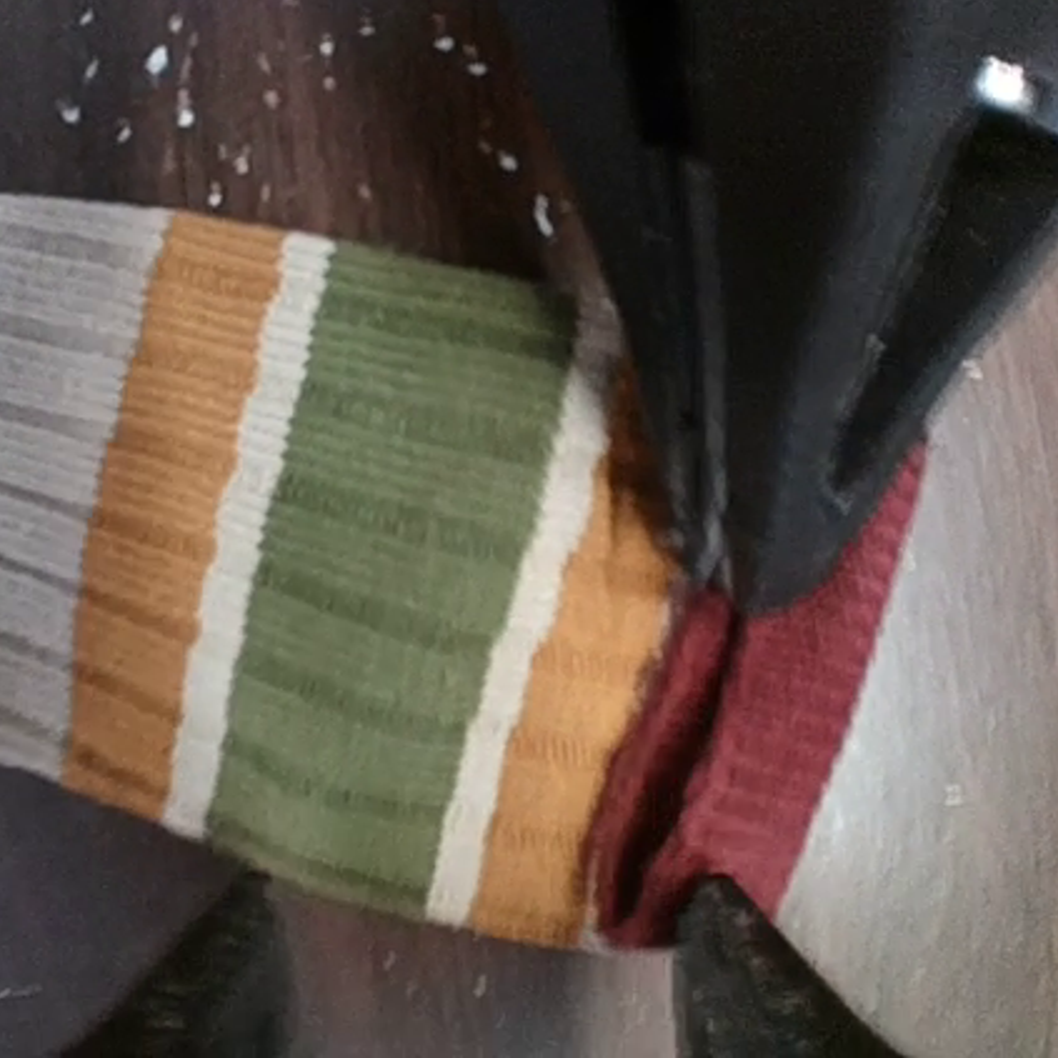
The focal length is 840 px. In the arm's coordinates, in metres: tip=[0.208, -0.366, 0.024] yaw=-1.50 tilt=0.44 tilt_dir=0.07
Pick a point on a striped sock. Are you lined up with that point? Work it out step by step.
Striped sock: pixel (378, 584)
Spot straight below the gripper: (483, 884)
Offset right in the picture ≈ -0.013 m
Offset up in the picture ≈ 0.040 m
Picture right, in the arm's axes = (cos(yaw), sin(yaw)) = (cos(-1.50), sin(-1.50)) = (0.071, -0.997)
Picture up, in the arm's axes = (-sin(yaw), cos(yaw)) = (0.997, 0.071)
Move = offset right · picture right + offset up · picture up = -0.013 · (0.071, -0.997) + 0.040 · (0.997, 0.071) = (0.039, 0.016) m
Goal = tip + move = (0.208, -0.366) + (0.039, 0.016) = (0.247, -0.350) m
Distance to move = √(0.039² + 0.016²) = 0.042 m
Lined up (within 0.02 m)? 0.042 ≥ 0.02, so no
